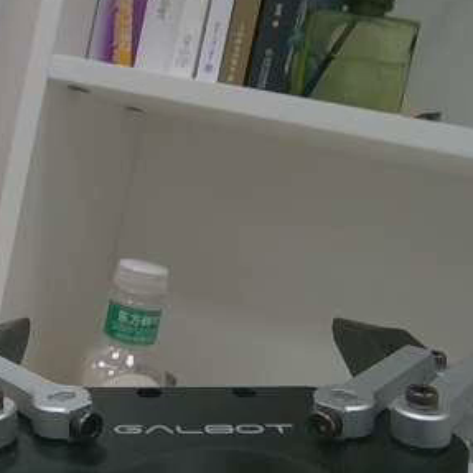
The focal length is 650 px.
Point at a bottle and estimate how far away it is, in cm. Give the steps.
Pixel: (353, 61)
Opposite edges: (307, 31), (410, 54)
Size in pixels = √((410 − 307)² + (54 − 31)²) = 106 px
Physical size ≈ 8.3 cm
Depth = focal length × physical size ÷ size in pixels = 650 × 8.3 ÷ 106 = 50.9 cm
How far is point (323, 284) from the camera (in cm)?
65.5
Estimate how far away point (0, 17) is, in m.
0.776
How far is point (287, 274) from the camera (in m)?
0.666
